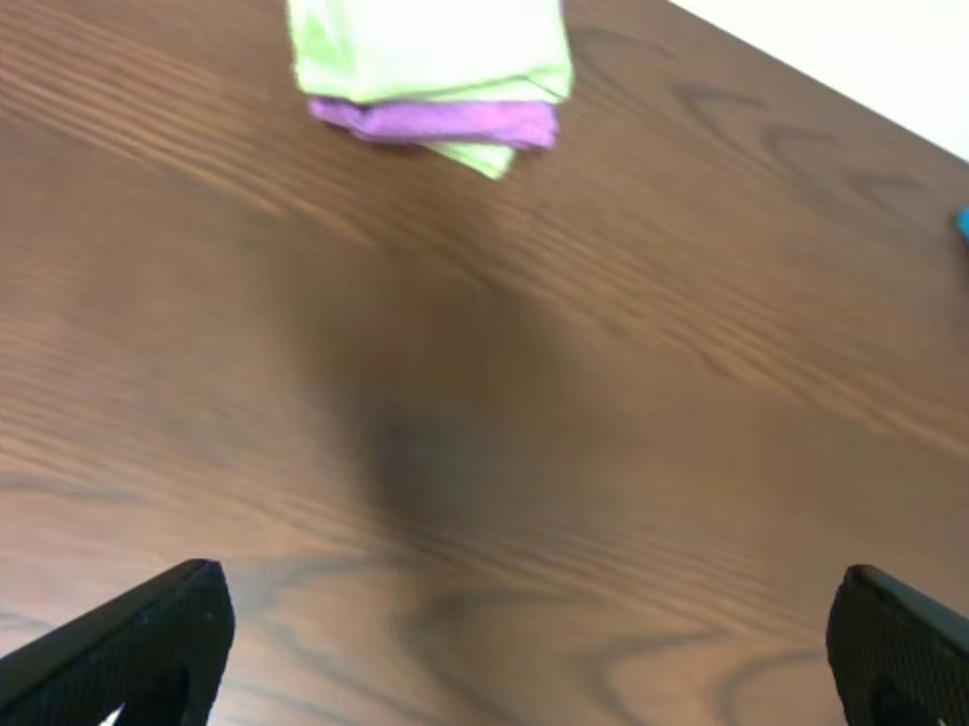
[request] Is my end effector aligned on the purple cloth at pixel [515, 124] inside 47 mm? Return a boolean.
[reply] true
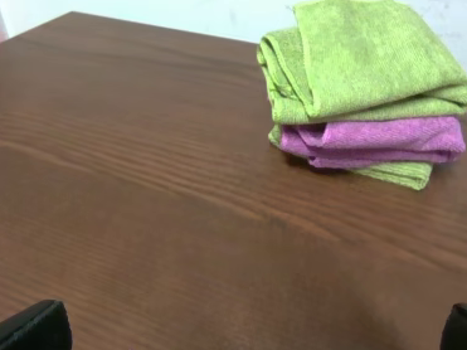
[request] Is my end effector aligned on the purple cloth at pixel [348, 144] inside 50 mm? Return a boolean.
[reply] false
